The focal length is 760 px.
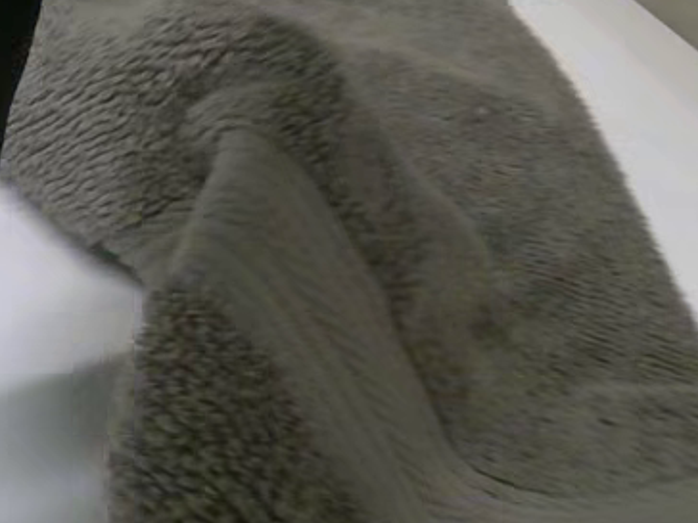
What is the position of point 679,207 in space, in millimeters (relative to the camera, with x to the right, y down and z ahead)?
(167, -27, 375)

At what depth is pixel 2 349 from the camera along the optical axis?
0.182m

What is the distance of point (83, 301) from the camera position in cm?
19.8

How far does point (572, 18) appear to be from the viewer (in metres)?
0.541

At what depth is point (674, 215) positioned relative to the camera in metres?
0.366

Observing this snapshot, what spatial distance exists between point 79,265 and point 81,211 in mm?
14

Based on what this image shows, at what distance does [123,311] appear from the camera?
0.200m

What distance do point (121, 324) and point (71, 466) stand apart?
0.040 meters

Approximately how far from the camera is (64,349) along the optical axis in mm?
187

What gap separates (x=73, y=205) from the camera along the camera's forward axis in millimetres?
206

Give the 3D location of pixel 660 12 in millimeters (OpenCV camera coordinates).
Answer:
(294, -235, 688)

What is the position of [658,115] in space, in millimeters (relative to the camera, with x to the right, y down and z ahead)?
(197, -93, 468)

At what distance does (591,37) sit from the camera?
527 mm

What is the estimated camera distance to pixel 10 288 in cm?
19.3
